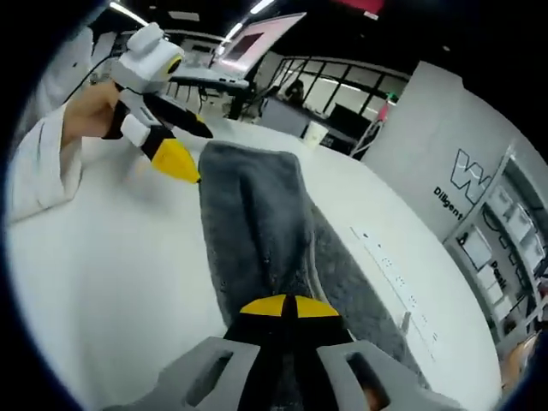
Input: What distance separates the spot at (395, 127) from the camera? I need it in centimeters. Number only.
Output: 200.4
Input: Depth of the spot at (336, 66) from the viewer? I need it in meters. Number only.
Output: 3.376
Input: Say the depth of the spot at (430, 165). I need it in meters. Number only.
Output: 1.736
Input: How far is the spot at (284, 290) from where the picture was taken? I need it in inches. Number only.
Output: 5.9
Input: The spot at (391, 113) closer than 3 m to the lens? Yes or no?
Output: Yes.
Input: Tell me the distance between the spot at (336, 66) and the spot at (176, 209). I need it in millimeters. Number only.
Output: 5176
